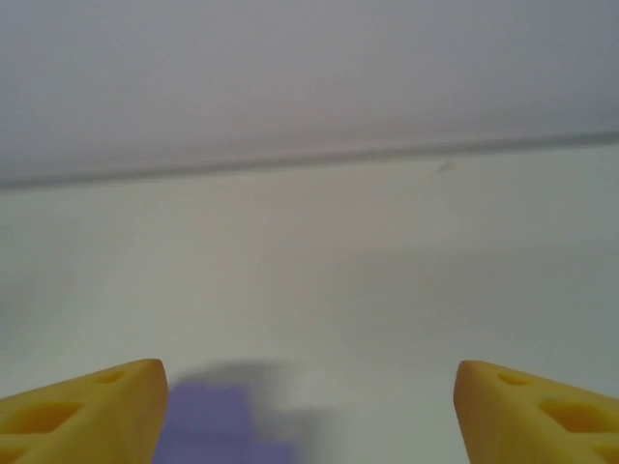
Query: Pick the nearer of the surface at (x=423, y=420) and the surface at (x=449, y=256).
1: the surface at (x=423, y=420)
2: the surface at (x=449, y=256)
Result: 1
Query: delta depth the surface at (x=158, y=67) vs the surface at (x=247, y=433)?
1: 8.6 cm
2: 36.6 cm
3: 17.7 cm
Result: 3
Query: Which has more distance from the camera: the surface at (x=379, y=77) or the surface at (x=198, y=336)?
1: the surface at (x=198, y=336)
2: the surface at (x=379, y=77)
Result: 2
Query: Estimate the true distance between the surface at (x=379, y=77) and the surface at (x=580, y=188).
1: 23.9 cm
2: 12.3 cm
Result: 1
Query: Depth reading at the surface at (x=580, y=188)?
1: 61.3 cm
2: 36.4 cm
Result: 2
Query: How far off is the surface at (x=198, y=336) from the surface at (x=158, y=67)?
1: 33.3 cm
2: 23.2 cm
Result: 1
